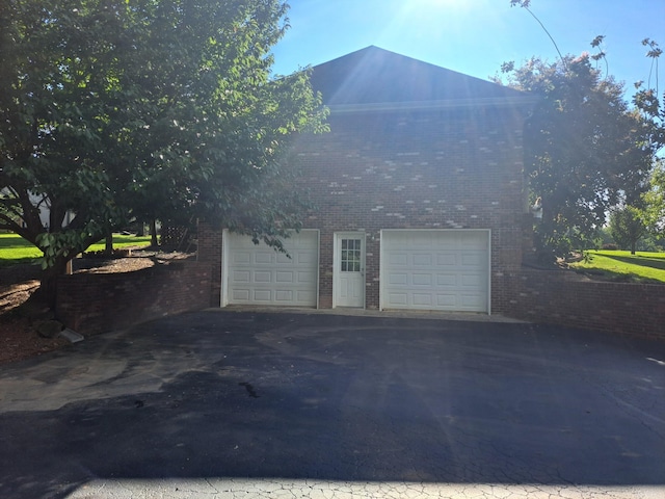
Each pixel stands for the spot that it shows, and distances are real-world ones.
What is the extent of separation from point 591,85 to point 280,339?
13920 mm

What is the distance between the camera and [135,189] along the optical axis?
19.2 feet

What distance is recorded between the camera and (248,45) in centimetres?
806

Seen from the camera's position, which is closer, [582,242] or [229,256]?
[229,256]

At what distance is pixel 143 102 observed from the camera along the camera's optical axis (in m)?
6.43

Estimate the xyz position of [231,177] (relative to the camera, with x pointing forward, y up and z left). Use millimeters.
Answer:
(7348, 1235, 1733)

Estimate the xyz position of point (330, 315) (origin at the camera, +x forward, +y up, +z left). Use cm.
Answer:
(1094, -168, 4)

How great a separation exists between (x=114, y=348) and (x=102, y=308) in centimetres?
164

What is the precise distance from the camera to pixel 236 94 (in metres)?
7.58

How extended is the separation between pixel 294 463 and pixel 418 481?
981 mm

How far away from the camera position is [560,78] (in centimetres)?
1501

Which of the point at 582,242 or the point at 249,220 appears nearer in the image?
the point at 249,220

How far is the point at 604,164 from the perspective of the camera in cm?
1375

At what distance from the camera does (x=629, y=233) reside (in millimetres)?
32594

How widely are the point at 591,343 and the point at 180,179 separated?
309 inches

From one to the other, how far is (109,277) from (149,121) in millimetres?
3922

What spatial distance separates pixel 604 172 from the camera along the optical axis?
13930 mm

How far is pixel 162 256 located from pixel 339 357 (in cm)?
1136

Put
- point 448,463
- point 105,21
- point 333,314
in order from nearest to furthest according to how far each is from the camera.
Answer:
point 448,463
point 105,21
point 333,314

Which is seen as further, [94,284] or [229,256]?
[229,256]

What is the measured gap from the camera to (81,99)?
6262mm

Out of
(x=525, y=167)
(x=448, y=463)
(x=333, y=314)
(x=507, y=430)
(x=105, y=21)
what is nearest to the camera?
(x=448, y=463)

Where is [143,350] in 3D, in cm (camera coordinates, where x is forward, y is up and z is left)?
(713, -168, 313)
